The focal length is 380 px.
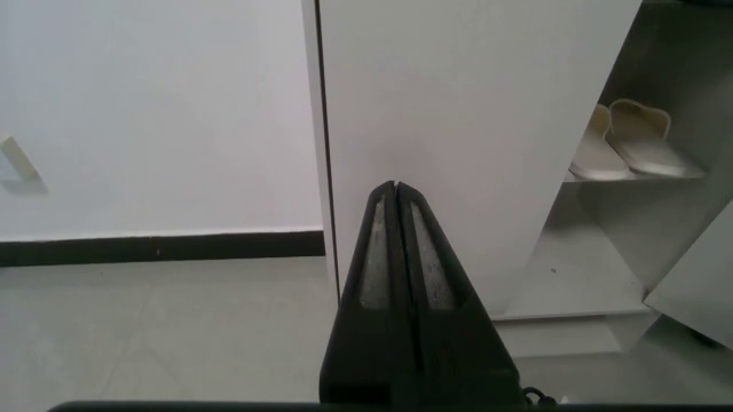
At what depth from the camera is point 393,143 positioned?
32.2cm

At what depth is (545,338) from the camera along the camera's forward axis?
2.059 feet

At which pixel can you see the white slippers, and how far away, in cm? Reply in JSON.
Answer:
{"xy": [630, 137], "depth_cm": 47.9}

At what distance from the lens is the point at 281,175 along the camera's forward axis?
2.134ft

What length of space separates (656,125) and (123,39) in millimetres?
711

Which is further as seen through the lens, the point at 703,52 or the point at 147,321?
the point at 147,321

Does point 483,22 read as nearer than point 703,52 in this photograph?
Yes

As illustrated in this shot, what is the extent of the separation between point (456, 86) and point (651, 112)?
36.4 cm

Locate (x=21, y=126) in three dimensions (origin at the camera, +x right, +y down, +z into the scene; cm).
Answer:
(-51.9, -12.9, 56.8)

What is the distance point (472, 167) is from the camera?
1.139ft

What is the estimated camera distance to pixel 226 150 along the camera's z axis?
0.612 m

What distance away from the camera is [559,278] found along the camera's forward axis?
22.60 inches

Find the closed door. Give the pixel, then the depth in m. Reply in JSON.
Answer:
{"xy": [458, 126], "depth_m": 0.317}

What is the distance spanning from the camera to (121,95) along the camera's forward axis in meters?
0.545

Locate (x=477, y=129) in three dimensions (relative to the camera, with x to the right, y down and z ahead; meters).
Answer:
(0.095, -0.070, 0.321)

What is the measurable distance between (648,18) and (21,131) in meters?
0.928

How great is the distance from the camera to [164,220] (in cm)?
69.9

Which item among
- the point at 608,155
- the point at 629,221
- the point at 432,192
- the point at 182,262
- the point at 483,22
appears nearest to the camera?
the point at 483,22

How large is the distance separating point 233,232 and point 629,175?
0.639 metres
